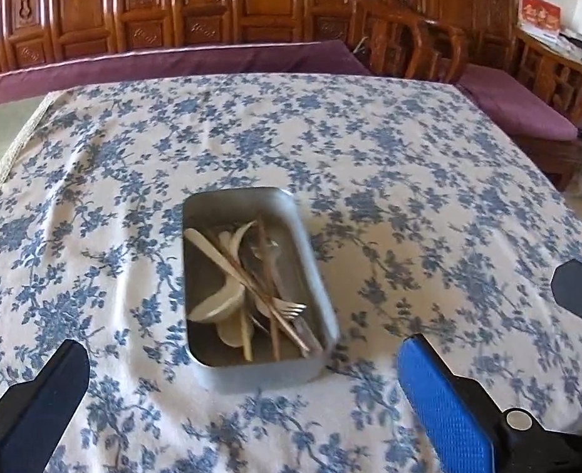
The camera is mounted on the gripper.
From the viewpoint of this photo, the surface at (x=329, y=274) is 16.3 in away.
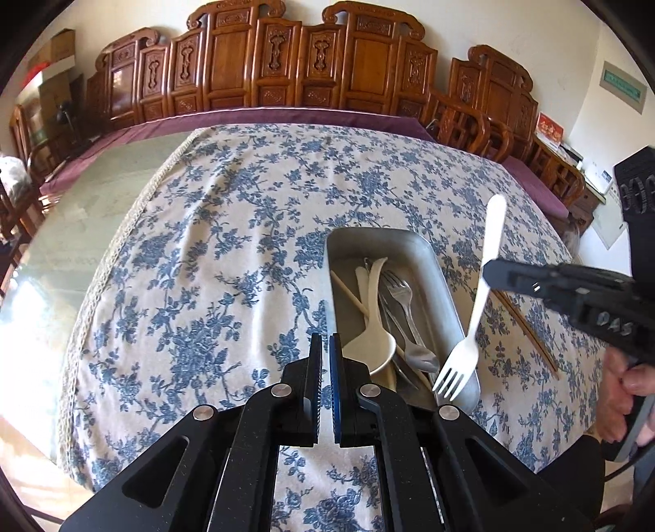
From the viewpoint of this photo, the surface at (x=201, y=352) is 8.7 in away.
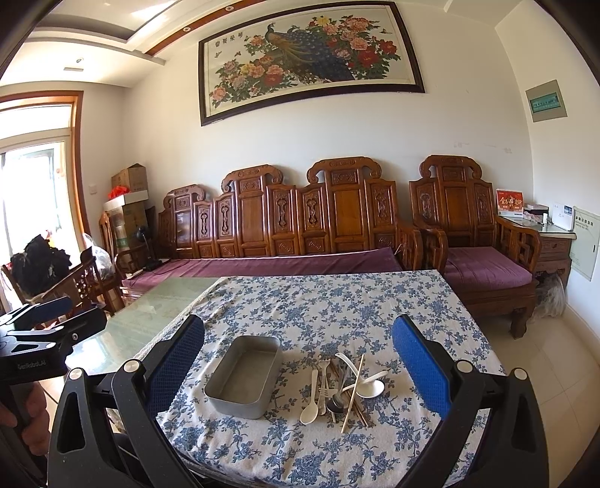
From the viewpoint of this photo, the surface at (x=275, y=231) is 65.8 in away.
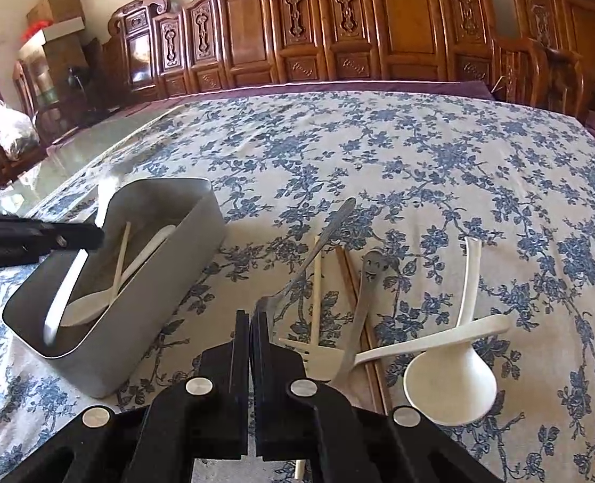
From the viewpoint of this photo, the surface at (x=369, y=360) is 7.4 in away.
